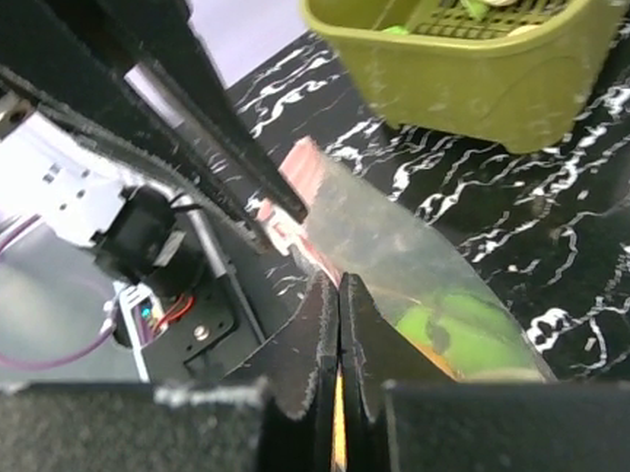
Operator: Estimate depth: the spot at pixel 133,402. [cm] Format: JSON
Robot: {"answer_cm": 3.5}
Operator: Depth reading at the spot at pixel 218,354 in cm? Format: JSON
Robot: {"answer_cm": 58.4}
Operator: checking depth order, the spot at pixel 527,251 or the spot at pixel 187,177 nearer the camera? Format: JSON
Robot: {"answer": "spot at pixel 187,177"}
Operator: Say the depth of the spot at pixel 371,319. [cm] Format: JSON
Robot: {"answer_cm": 10.9}
